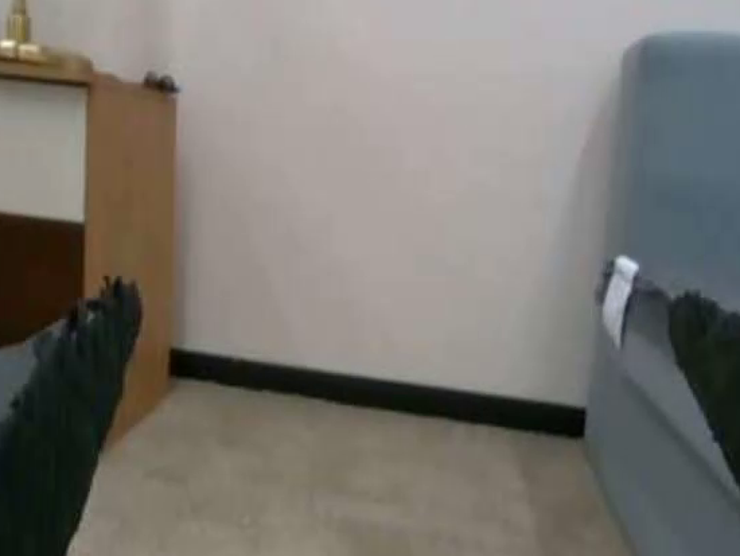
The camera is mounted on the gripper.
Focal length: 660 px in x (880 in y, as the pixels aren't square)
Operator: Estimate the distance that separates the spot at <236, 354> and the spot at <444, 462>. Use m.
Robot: approx. 0.48 meters
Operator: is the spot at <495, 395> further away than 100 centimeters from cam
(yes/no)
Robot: yes
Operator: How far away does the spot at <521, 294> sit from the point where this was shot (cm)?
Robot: approx. 131 centimeters
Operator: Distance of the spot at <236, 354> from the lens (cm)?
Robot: approx. 136 centimeters
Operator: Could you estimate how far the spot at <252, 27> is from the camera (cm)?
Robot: approx. 131 centimeters
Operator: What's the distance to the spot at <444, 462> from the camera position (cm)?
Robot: approx. 115 centimeters
